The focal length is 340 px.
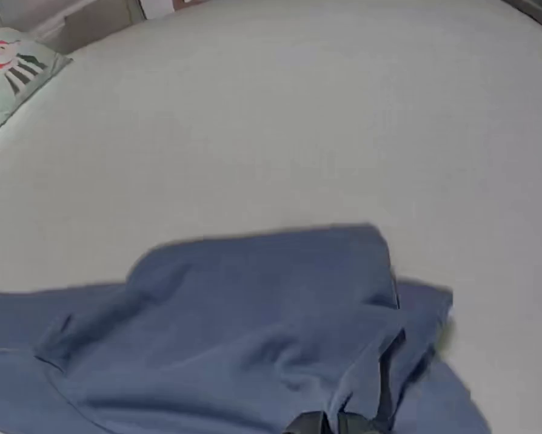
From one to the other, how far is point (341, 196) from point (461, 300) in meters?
0.122

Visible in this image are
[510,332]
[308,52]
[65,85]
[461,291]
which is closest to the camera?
[510,332]

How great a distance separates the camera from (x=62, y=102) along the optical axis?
2.387 feet

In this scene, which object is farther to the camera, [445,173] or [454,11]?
[454,11]

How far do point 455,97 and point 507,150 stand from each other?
10.6cm

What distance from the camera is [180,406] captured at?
7.02 inches

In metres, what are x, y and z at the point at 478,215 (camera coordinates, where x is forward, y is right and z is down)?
(0.223, 0.151, -0.005)

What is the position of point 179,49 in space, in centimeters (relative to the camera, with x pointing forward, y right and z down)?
(70.5, -21.1, -36.9)

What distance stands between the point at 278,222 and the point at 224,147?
13.3 cm

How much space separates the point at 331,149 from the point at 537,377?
0.249 metres

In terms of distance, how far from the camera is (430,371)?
0.523ft

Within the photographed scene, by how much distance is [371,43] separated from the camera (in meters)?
0.491

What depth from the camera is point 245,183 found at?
1.008 feet

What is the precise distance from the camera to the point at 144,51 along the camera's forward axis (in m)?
0.810

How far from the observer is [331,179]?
0.932 feet

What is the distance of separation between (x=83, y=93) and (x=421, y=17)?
73.3 cm

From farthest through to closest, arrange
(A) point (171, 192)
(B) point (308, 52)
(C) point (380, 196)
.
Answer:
1. (B) point (308, 52)
2. (A) point (171, 192)
3. (C) point (380, 196)

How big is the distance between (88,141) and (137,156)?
15.9 centimetres

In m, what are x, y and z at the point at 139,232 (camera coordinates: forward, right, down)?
(0.300, -0.119, 0.011)

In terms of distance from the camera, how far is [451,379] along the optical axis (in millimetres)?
153

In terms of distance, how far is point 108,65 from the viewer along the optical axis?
83.5cm

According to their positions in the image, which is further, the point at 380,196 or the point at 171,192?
the point at 171,192

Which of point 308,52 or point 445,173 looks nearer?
point 445,173
